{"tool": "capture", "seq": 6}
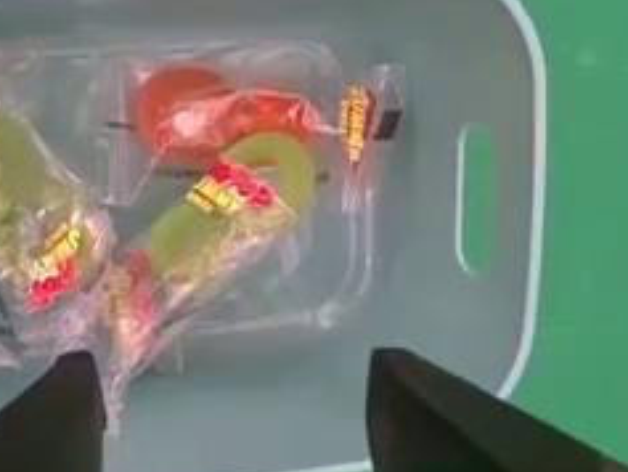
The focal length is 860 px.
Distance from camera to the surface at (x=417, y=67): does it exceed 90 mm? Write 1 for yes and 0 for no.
1
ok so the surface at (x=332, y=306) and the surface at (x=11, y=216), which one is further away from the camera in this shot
The surface at (x=332, y=306), by depth.
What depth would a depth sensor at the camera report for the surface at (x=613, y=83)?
Approximately 258 mm.
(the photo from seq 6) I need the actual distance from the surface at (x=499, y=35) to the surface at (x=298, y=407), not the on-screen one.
Estimated: 92 mm.
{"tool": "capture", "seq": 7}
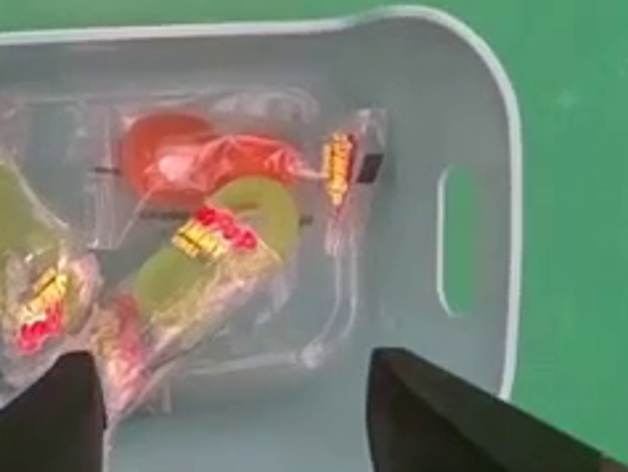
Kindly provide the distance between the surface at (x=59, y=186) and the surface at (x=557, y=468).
They're about 154 mm apart.
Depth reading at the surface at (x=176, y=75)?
Somewhere near 208 mm.
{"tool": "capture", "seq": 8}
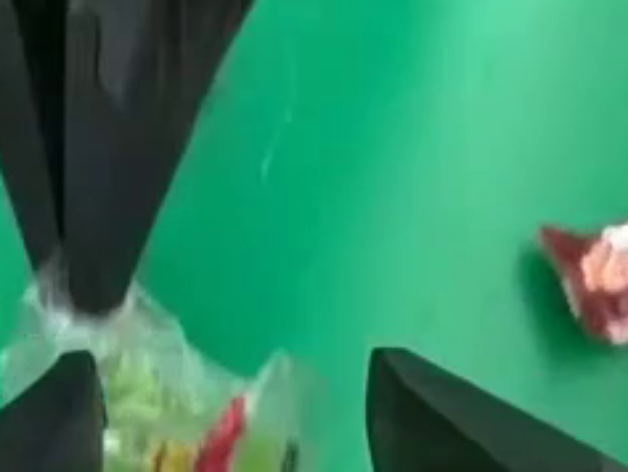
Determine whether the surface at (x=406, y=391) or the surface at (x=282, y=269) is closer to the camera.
I'd say the surface at (x=406, y=391).
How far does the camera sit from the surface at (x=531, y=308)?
315 mm from the camera.
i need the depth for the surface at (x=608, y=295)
Depth: 300 mm.
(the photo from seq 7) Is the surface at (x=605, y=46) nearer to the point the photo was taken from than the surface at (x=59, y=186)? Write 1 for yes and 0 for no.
0
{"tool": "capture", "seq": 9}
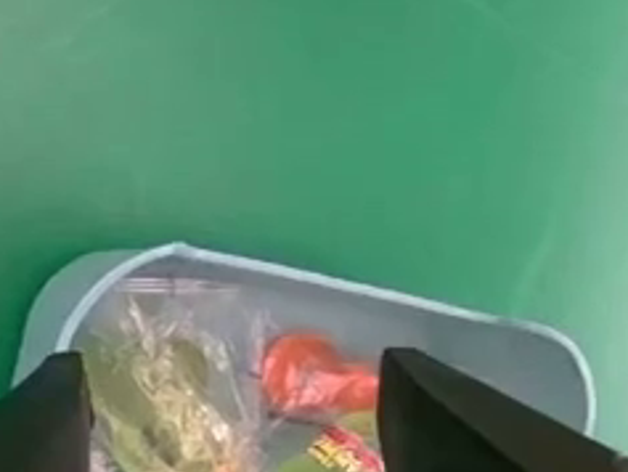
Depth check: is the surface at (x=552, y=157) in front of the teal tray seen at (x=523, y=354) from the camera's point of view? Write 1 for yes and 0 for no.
0
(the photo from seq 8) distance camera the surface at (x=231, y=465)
123 mm, roughly.
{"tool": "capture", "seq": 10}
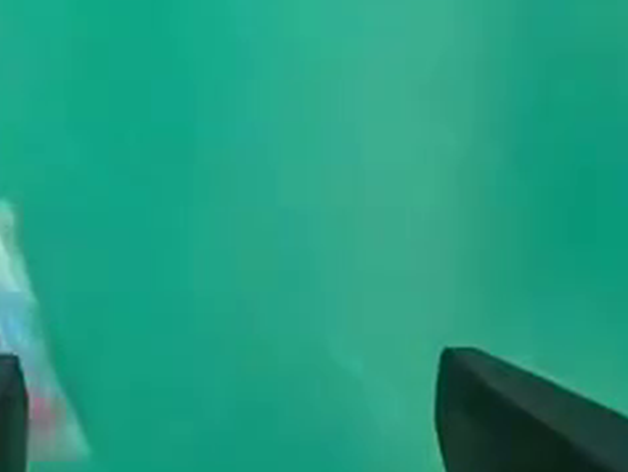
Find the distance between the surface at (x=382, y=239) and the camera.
I'd estimate 252 mm.
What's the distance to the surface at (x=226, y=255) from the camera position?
Estimated at 249 mm.
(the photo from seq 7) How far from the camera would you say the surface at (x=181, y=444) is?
About 206 mm from the camera.
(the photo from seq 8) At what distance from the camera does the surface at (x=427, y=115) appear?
I'd say 348 mm.
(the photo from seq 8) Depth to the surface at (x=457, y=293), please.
That's 316 mm.
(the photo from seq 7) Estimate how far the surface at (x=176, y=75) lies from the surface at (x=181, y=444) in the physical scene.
They're about 90 mm apart.
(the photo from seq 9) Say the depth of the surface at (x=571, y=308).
Its depth is about 327 mm.
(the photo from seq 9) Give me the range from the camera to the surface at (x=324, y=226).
The surface at (x=324, y=226) sits about 268 mm away.
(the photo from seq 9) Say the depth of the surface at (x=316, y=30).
259 mm, roughly.
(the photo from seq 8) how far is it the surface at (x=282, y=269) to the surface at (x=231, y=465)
I'd say 194 mm.
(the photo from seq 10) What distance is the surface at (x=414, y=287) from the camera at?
About 248 mm.
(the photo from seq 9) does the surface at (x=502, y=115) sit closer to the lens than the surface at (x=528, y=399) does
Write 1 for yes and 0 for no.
0
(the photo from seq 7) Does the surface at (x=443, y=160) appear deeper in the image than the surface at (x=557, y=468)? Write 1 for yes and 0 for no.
1
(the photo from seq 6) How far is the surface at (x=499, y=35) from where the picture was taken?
The camera is 180 mm from the surface at (x=499, y=35).
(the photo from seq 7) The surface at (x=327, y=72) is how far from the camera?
Estimated at 214 mm.
